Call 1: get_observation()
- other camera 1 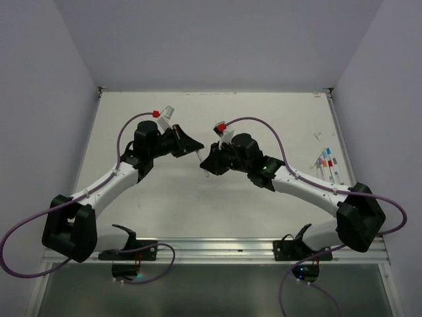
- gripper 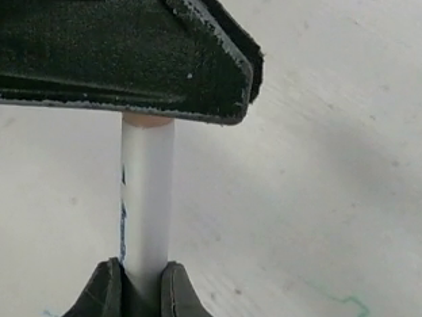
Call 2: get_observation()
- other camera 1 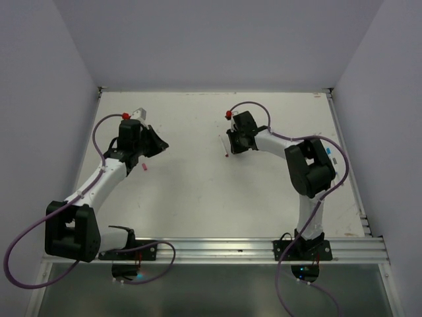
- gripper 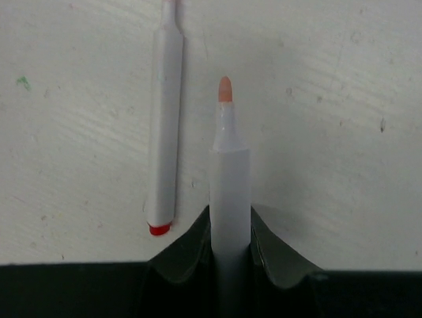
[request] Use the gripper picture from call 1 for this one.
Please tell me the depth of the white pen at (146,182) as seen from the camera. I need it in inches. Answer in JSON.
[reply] {"result_in": 4.7}
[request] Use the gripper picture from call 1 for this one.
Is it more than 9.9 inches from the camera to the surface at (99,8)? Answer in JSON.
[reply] {"result": false}
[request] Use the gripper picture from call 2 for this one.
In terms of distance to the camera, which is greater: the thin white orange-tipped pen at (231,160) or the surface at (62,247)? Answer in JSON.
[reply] {"result": "surface at (62,247)"}
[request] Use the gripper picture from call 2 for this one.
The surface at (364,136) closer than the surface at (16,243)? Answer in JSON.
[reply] {"result": true}
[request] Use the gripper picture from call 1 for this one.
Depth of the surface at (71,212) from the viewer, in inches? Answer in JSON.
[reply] {"result_in": 14.4}
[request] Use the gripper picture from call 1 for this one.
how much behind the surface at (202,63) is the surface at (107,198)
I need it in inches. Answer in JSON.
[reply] {"result_in": 10.0}
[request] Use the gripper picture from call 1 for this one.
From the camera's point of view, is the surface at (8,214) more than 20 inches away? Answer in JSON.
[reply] {"result": false}
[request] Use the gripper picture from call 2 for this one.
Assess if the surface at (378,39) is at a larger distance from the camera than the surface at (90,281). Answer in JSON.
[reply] {"result": true}
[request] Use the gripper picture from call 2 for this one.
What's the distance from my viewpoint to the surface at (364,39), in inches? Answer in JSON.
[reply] {"result_in": 4.8}
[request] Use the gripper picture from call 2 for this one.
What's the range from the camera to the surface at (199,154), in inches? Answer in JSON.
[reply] {"result_in": 5.8}
